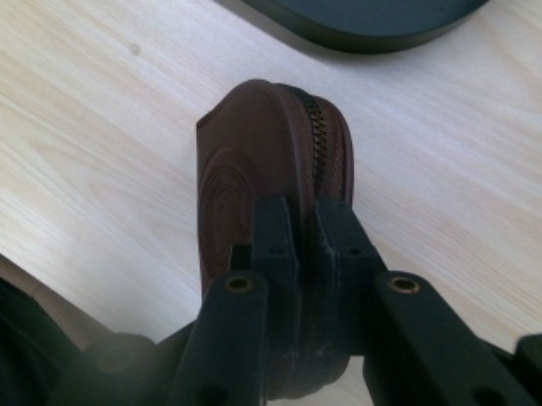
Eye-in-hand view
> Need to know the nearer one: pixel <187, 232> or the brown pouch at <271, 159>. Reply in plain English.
It's the brown pouch at <271, 159>.
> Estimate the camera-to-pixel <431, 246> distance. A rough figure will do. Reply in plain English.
The depth is 8 inches.
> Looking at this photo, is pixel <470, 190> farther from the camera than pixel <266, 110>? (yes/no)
Yes.
